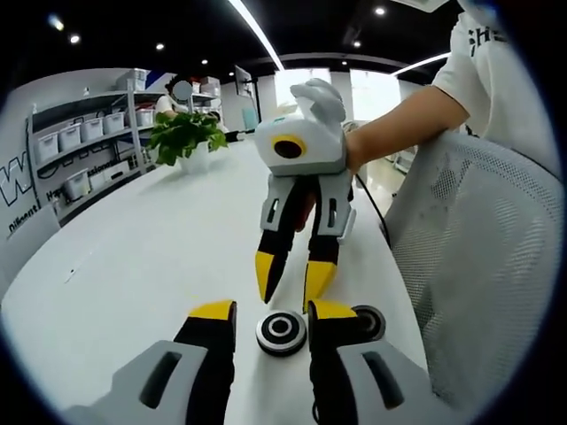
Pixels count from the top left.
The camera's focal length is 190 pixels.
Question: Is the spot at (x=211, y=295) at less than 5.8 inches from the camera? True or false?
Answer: False.

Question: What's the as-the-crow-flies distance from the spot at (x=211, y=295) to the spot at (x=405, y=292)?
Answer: Around 8.8 inches.

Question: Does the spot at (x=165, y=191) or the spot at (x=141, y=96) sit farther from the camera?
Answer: The spot at (x=141, y=96).

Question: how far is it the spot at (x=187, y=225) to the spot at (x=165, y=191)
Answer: Around 12.8 inches.

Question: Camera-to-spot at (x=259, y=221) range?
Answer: Around 13.0 inches.

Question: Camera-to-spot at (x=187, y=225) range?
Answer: Around 13.5 inches.

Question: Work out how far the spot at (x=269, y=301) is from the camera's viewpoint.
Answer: Around 7.2 inches.

